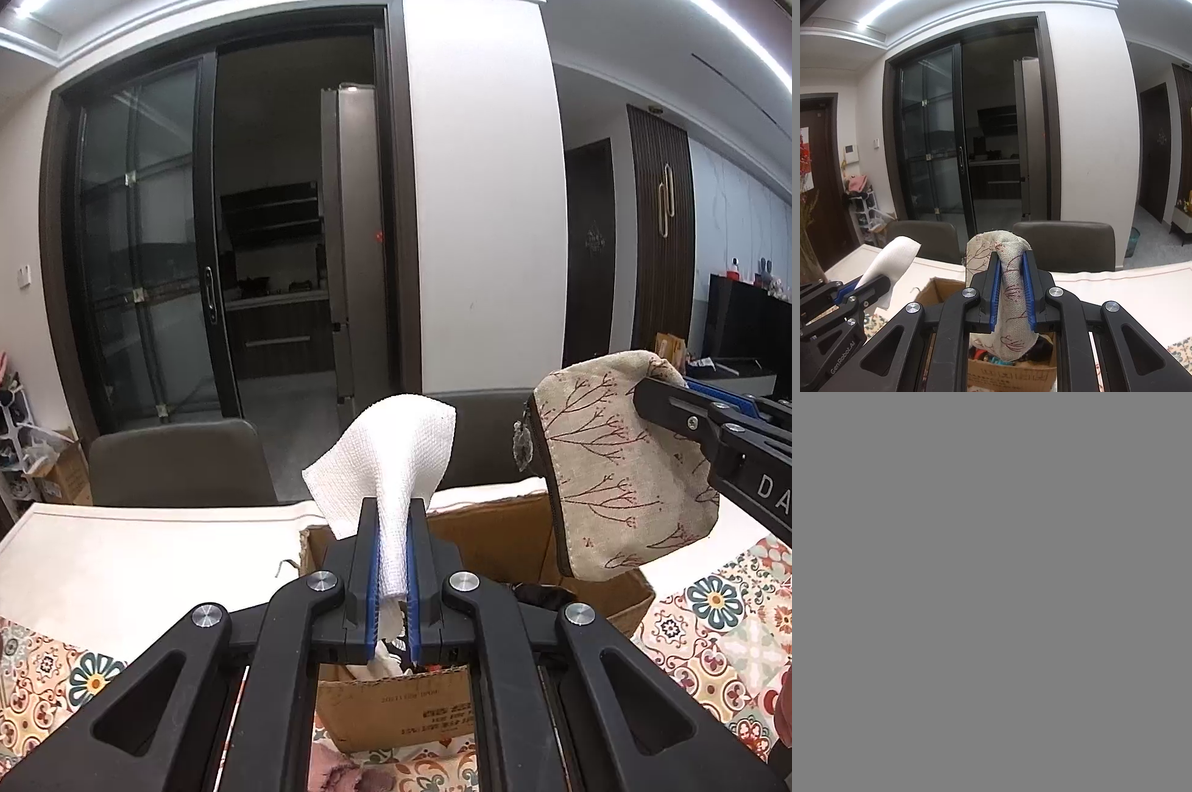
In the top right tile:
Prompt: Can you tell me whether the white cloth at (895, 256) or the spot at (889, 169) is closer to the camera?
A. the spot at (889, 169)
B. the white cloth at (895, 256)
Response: B. the white cloth at (895, 256)

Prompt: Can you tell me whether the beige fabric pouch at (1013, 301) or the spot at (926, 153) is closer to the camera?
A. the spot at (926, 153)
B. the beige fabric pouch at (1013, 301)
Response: B. the beige fabric pouch at (1013, 301)

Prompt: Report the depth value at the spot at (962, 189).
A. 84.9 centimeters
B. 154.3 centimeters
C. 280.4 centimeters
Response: B. 154.3 centimeters

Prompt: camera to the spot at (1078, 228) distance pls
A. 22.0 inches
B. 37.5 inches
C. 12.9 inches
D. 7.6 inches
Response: A. 22.0 inches

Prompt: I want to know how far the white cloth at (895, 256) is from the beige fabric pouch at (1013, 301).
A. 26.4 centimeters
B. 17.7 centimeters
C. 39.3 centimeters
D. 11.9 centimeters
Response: D. 11.9 centimeters

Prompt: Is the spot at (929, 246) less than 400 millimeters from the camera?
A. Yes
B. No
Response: B. No

